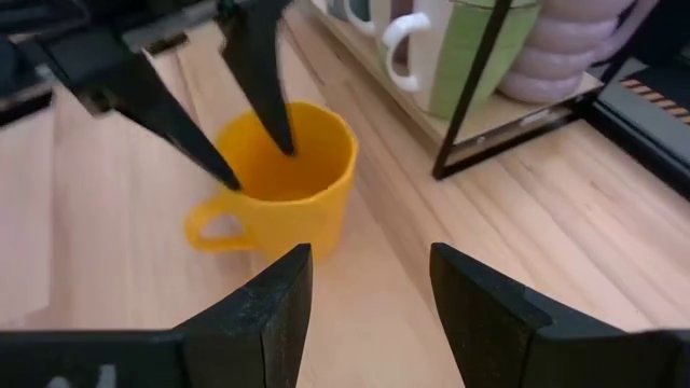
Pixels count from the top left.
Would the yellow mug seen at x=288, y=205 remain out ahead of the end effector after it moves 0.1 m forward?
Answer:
No.
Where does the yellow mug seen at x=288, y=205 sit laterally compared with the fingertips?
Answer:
Something like 4.1 cm to the left.
